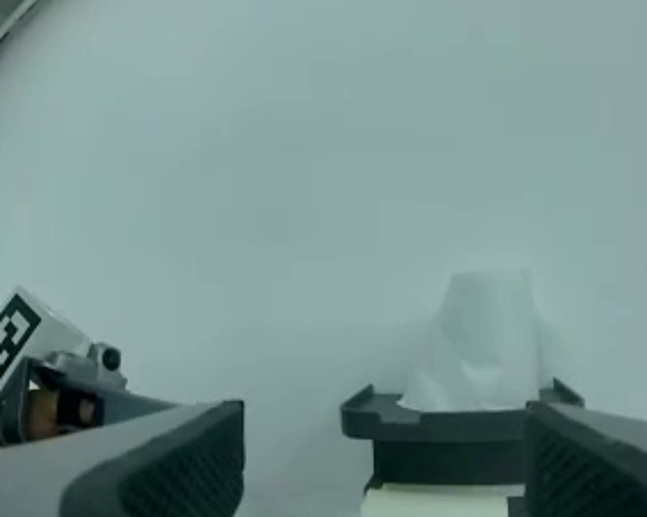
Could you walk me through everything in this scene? A dark gripper with two textured jaws reaches in from the bottom corners, in front of a plain, pale grey-green surface. Towards the lower right, a pale piece of what looks like tissue sticks up from a dark box-like object with a raised rim. At the lower left there is some mechanical hardware beside a white block with a black-and-white square marker.
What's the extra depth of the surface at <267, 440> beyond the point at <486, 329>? approx. 14.0 cm
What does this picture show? It shows a view past two dark gripper jaws towards a pale, tissue-like piece standing up from a dark object against a plain pale background.
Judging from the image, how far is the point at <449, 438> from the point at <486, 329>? approx. 7.7 cm
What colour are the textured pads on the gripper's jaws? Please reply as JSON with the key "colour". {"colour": "black"}
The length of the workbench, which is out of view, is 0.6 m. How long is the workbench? 0.6 m
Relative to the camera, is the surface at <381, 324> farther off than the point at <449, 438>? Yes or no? yes
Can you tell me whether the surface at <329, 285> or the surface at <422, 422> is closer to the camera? the surface at <422, 422>
